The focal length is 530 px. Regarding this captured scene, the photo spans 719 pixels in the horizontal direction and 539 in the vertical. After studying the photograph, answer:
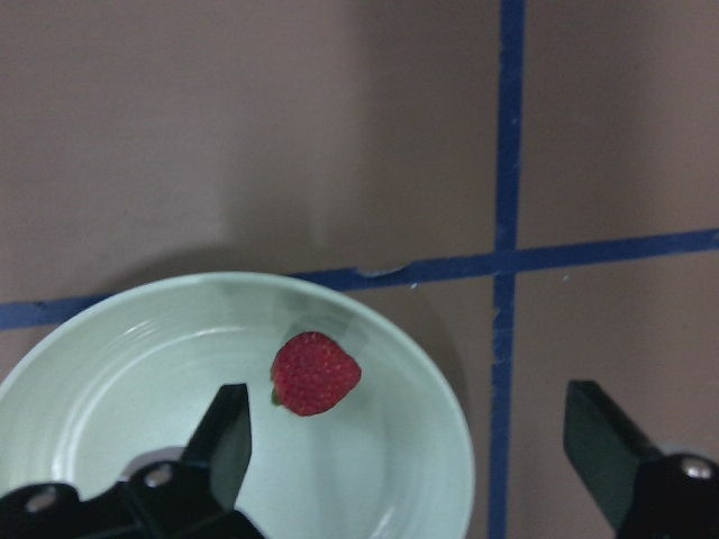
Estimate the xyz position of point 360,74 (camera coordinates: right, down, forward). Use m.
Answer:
(-0.003, -0.073, 0.197)

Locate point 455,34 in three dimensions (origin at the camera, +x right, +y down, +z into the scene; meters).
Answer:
(0.033, -0.088, 0.198)

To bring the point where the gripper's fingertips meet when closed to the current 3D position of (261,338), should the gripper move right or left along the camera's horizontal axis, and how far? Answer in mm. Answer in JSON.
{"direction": "left", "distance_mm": 55}

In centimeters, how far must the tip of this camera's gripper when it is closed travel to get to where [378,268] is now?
7.0

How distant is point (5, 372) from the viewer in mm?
208

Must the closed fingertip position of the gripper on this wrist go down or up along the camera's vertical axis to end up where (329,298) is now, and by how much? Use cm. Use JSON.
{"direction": "up", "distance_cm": 2.7}

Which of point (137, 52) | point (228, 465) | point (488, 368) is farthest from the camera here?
point (488, 368)

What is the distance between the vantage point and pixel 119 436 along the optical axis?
0.709 feet

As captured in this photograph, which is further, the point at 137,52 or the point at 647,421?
the point at 647,421

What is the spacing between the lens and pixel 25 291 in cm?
20.1

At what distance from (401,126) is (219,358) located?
0.387 ft

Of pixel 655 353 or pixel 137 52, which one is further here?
pixel 655 353

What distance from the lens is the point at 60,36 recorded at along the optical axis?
181 millimetres

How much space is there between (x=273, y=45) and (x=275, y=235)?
0.070 m

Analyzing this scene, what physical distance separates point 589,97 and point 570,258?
0.067 meters

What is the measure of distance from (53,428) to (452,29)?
8.62 inches

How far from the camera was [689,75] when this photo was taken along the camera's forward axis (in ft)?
0.704

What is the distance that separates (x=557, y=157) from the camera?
216 mm

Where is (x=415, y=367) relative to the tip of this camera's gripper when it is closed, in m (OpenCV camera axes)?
(0.007, 0.001, 0.051)

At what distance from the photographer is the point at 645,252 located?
0.232m

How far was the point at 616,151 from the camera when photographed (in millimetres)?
219

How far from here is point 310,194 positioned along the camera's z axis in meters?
0.206

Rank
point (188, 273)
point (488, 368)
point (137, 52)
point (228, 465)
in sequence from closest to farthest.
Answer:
point (228, 465)
point (137, 52)
point (188, 273)
point (488, 368)

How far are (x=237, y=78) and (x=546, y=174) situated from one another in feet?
0.420

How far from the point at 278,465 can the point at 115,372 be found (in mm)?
79

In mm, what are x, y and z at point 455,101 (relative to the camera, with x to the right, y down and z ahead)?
(34, -65, 205)
